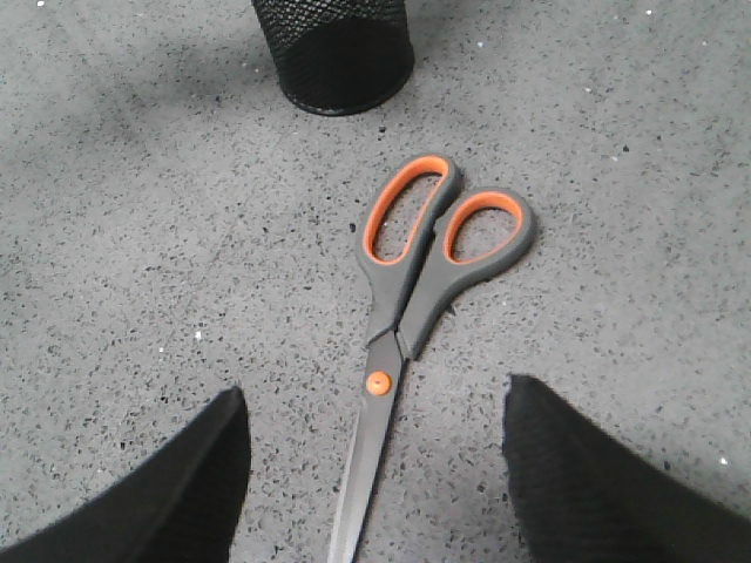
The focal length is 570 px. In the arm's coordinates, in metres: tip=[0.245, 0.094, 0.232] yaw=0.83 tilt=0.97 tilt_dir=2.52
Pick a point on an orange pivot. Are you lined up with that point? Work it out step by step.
Orange pivot: at (379, 380)
Where the gripper would land if it went straight down: (442, 528)
Gap right in the picture ≈ -0.020 m
Gap up in the picture ≈ 0.055 m
Picture right, in the arm's axes = (cos(yaw), sin(yaw)) = (cos(0.83), sin(0.83)) = (0.675, 0.738)
Picture up, in the arm's axes = (-sin(yaw), cos(yaw)) = (-0.738, 0.675)
Move = gap right × picture right + gap up × picture up = -0.020 × (0.675, 0.738) + 0.055 × (-0.738, 0.675) = (-0.054, 0.022) m
Goal = tip + move = (0.245, 0.094) + (-0.054, 0.022) = (0.191, 0.116) m
Distance to move = √((-0.054)² + 0.022²) = 0.058 m
Lined up (within 0.02 m)? 0.058 ≥ 0.02, so no
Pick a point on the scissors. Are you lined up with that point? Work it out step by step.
Scissors: at (413, 286)
Where the gripper would land if it went straight down: (442, 528)
Gap right in the picture ≈ -0.003 m
Gap up in the picture ≈ 0.099 m
Picture right, in the arm's axes = (cos(yaw), sin(yaw)) = (cos(0.83), sin(0.83)) = (0.675, 0.738)
Picture up, in the arm's axes = (-sin(yaw), cos(yaw)) = (-0.738, 0.675)
Move = gap right × picture right + gap up × picture up = -0.003 × (0.675, 0.738) + 0.099 × (-0.738, 0.675) = (-0.075, 0.065) m
Goal = tip + move = (0.245, 0.094) + (-0.075, 0.065) = (0.170, 0.159) m
Distance to move = √((-0.075)² + 0.065²) = 0.099 m
Lined up (within 0.02 m)? 0.099 ≥ 0.02, so no
